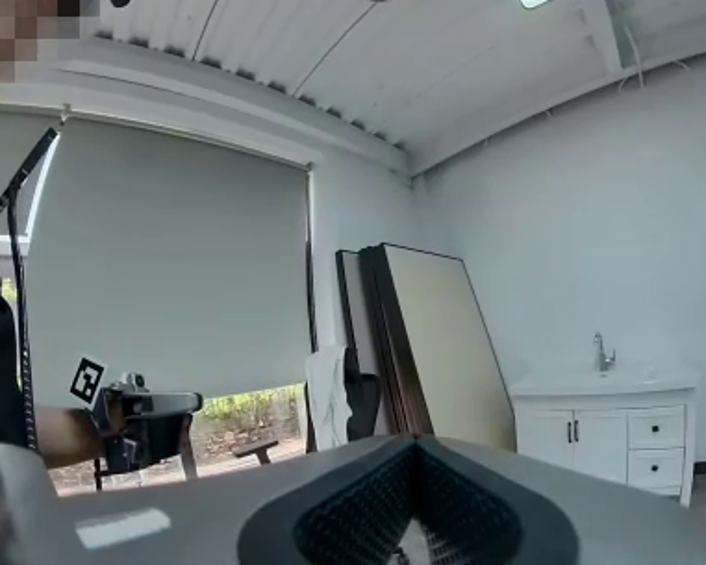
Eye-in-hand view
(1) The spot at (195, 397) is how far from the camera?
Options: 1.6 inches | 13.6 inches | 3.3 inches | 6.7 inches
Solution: 13.6 inches
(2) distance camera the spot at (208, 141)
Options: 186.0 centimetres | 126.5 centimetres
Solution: 186.0 centimetres
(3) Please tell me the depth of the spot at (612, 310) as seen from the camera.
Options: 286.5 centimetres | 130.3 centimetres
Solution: 130.3 centimetres
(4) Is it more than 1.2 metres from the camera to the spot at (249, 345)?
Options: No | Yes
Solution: Yes
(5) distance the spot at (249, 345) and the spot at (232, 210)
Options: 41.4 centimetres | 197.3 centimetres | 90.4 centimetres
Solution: 90.4 centimetres
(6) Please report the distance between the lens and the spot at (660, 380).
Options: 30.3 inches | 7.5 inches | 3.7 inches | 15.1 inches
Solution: 30.3 inches
